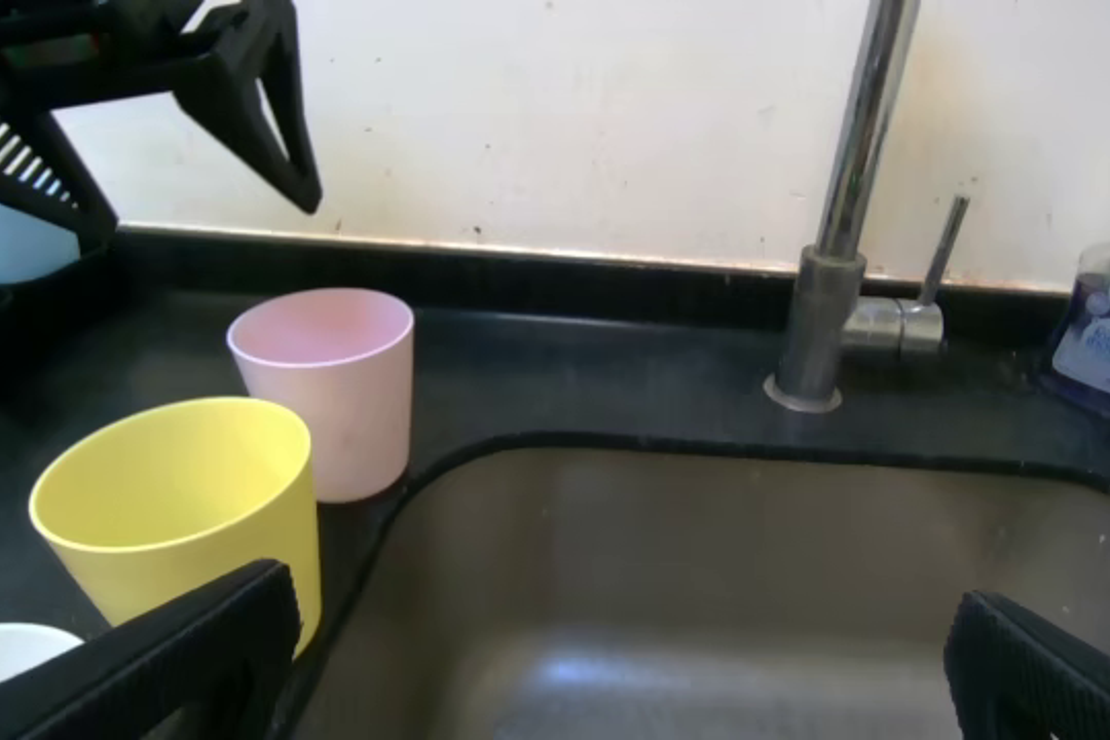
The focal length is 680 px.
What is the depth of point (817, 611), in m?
0.429
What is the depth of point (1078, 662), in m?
0.073
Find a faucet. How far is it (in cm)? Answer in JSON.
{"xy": [837, 319], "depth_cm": 38.8}
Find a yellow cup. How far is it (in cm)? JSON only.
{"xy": [175, 496], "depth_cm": 24.4}
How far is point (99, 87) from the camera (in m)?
0.203
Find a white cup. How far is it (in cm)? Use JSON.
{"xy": [11, 648], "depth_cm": 23.8}
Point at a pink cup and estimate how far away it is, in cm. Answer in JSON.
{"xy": [321, 342], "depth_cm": 31.6}
